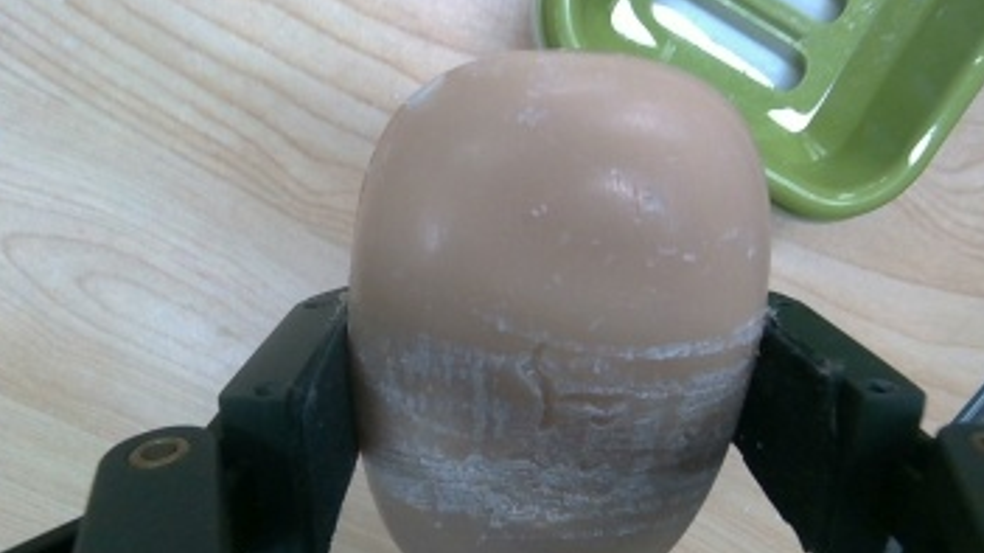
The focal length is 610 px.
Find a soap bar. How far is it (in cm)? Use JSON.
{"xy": [556, 276], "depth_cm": 7.0}
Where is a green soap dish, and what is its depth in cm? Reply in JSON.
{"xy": [850, 60], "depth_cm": 14.9}
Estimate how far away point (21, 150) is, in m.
0.158
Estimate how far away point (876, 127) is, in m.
0.139
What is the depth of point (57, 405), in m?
0.186
